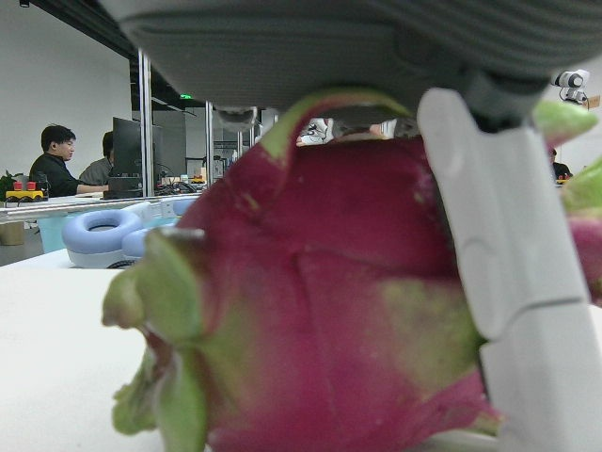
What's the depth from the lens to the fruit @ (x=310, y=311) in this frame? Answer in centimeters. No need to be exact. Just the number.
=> 8
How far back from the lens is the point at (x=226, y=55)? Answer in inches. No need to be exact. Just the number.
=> 3
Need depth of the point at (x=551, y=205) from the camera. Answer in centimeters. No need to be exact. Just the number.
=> 7
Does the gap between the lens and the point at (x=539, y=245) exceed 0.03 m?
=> Yep.
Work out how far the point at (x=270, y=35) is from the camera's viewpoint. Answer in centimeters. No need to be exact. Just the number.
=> 7
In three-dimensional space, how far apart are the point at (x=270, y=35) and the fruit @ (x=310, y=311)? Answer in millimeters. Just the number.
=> 50
